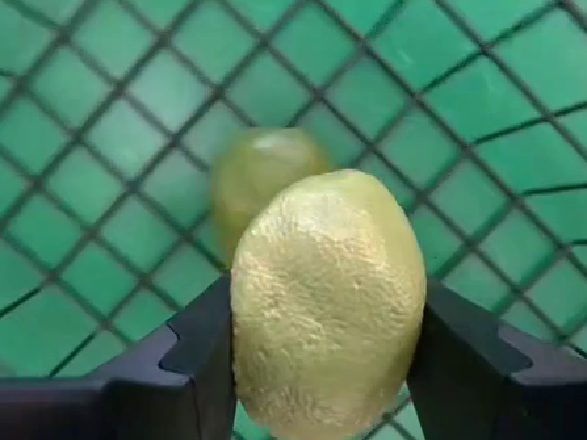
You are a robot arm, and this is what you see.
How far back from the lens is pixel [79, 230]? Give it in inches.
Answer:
7 inches from the camera.
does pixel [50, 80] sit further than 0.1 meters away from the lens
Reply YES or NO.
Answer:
YES
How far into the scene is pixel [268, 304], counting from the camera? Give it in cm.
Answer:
The depth is 8 centimeters.
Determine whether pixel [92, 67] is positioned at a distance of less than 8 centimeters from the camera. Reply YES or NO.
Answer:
NO
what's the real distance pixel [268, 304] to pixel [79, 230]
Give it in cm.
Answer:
12 centimeters or so.
